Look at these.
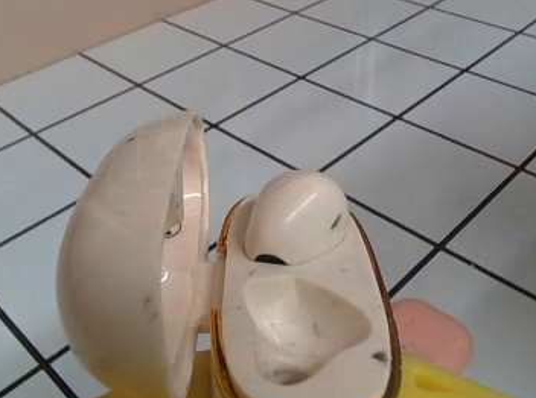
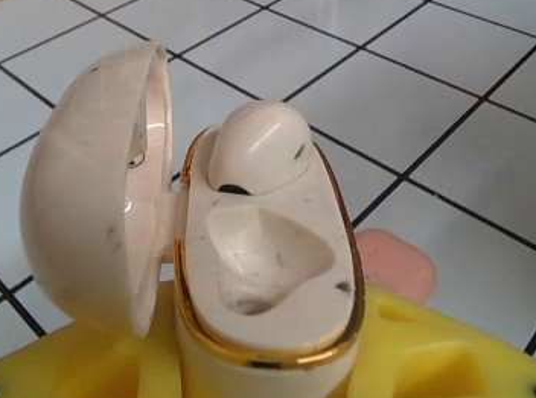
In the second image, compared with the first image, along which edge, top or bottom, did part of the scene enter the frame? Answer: Bottom
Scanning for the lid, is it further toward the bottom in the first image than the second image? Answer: Yes
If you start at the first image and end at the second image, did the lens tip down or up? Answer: Down
